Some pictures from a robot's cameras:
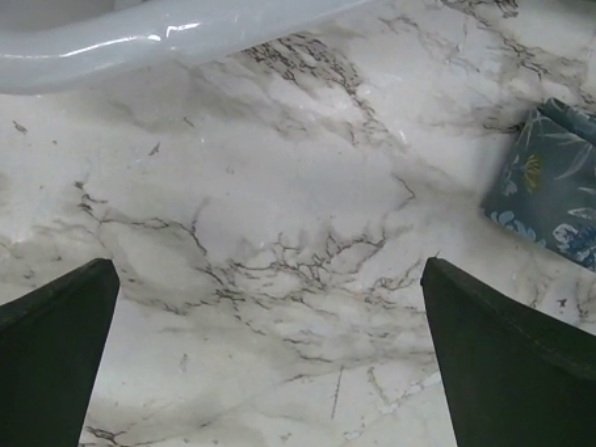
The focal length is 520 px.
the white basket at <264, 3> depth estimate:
12 centimeters
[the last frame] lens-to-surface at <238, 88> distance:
23 centimeters
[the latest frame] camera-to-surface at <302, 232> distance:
25 centimeters
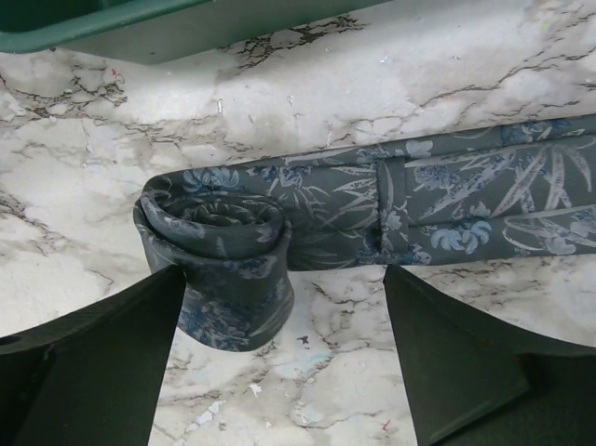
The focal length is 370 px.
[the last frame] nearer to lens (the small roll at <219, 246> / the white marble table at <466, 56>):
the small roll
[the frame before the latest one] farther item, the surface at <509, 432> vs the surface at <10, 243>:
the surface at <10, 243>
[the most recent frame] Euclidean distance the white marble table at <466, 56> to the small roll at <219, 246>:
14 centimeters
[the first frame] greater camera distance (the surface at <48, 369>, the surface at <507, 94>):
the surface at <507, 94>
